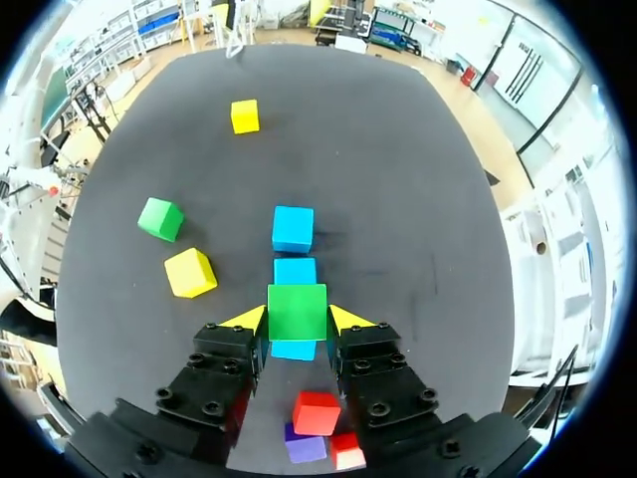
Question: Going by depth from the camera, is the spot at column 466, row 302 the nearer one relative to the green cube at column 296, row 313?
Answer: no

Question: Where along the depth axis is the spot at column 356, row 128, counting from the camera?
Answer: 252 mm

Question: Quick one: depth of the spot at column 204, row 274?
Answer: 146 mm

